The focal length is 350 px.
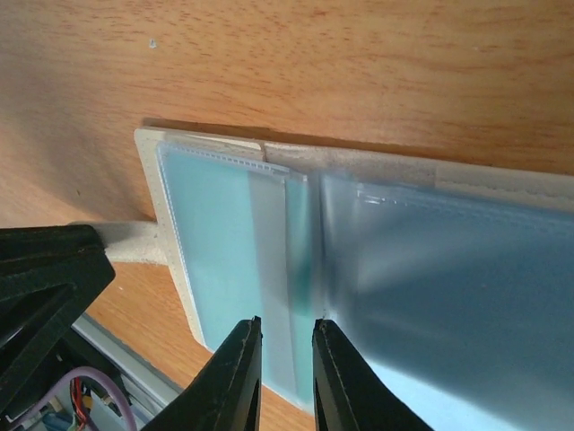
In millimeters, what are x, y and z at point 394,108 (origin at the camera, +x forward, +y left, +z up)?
(71, -22, 21)

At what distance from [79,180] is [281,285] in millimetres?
130

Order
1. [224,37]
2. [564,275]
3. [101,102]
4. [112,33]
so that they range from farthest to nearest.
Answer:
1. [101,102]
2. [112,33]
3. [224,37]
4. [564,275]

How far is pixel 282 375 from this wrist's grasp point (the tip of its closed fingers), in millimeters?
41

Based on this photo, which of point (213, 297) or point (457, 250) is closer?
point (457, 250)

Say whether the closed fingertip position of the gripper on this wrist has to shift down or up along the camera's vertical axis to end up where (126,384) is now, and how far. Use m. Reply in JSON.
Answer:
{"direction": "down", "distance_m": 0.113}

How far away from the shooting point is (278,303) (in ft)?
0.363

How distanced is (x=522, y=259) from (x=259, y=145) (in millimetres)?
64

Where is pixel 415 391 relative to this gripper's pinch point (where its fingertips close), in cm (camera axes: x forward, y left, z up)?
(0.1, -3.5, -1.5)

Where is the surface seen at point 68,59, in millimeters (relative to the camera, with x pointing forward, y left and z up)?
(134, 83, 59)

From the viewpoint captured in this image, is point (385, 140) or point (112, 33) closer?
point (385, 140)

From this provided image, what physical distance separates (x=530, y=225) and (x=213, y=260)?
3.74 inches

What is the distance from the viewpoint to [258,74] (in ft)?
0.284

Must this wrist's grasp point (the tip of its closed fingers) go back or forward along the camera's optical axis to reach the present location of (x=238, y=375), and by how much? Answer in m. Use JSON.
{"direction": "back", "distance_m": 0.029}

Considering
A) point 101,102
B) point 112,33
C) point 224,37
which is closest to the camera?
point 224,37

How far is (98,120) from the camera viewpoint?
0.141 metres

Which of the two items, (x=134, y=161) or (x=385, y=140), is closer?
(x=385, y=140)

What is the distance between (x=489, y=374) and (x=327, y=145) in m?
0.064

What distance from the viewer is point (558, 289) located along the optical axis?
0.063 meters

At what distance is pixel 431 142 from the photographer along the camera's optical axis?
0.070 m

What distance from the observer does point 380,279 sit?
0.084 meters

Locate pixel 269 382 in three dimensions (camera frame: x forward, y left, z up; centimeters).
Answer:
(13.6, 0.6, -6.6)

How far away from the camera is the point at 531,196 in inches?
2.42

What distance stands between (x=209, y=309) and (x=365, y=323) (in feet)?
0.236

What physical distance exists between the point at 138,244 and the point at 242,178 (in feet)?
0.245

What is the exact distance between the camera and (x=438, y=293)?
7.7 cm

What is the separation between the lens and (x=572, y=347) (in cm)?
6.6
